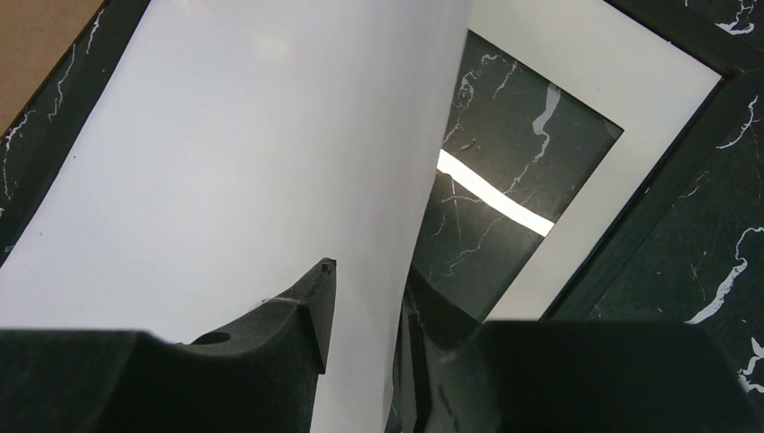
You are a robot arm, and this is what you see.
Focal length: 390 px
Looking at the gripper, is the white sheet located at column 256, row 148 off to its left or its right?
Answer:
Left.
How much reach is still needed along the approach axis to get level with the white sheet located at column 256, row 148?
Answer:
11.1 cm.
